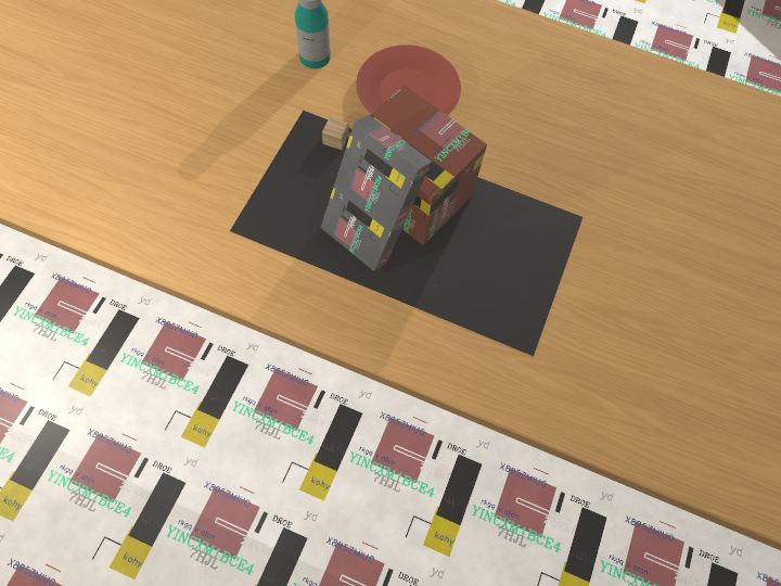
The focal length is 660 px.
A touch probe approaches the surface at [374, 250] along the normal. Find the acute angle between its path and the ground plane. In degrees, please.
23°.
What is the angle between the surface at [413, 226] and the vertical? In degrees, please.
0°.
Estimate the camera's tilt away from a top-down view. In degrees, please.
24°.
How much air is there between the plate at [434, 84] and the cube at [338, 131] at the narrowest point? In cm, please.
4 centimetres.
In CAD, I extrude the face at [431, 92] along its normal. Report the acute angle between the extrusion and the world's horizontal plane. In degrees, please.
89°.
